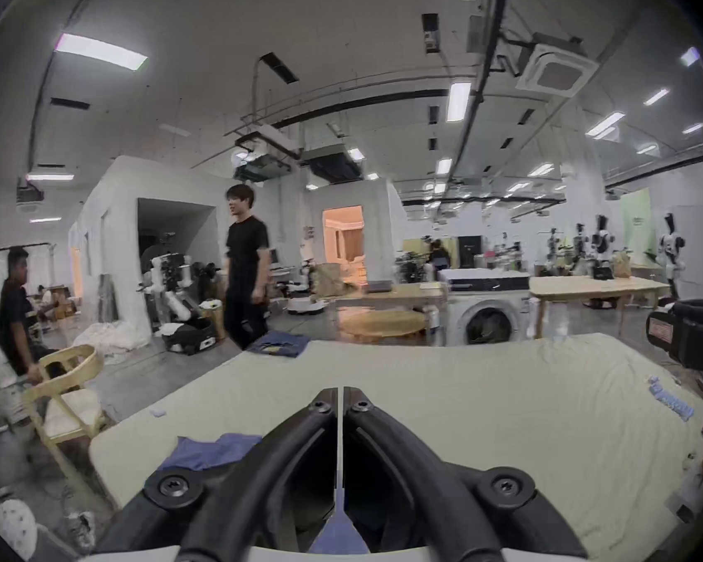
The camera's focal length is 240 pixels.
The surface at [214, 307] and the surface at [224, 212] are 288 cm apart.
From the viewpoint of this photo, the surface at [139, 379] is 165 cm away.
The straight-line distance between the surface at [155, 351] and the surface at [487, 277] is 374 cm.
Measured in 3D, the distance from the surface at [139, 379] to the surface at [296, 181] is 588 cm.
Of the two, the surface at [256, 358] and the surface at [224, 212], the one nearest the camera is the surface at [256, 358].
